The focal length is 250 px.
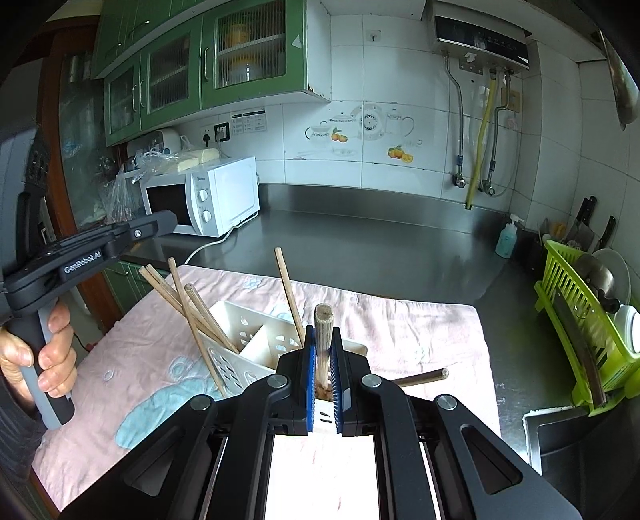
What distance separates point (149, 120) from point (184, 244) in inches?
21.60

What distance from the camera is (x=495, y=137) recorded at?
2.104ft

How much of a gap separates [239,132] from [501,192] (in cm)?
114.3

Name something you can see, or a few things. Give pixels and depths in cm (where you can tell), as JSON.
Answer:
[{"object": "soap bottle", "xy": [506, 238], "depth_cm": 68.9}, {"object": "sink", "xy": [560, 440]}, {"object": "cream plastic utensil holder", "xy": [256, 340], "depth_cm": 27.8}, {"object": "steel counter", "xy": [380, 240], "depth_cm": 80.0}, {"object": "white microwave", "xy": [208, 196], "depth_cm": 72.7}, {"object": "pink towel", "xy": [400, 332], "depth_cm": 43.6}]

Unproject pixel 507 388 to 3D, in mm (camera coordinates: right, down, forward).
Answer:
(340, 209, 311)

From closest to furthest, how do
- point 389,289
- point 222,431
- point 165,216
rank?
point 222,431 → point 165,216 → point 389,289

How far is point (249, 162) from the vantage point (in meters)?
0.881

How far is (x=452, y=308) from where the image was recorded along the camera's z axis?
0.481 metres

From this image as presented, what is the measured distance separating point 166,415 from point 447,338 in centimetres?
50.8

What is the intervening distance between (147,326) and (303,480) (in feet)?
1.442

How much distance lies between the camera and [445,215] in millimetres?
882

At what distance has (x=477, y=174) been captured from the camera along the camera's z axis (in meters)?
0.748

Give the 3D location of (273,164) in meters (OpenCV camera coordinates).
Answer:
(-0.196, -0.469, 0.984)

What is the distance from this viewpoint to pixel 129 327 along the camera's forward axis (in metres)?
0.427

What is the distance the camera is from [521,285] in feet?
1.874

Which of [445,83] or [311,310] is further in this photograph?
[445,83]

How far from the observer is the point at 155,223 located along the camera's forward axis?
15.2 centimetres

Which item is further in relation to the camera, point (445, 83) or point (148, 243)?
point (148, 243)
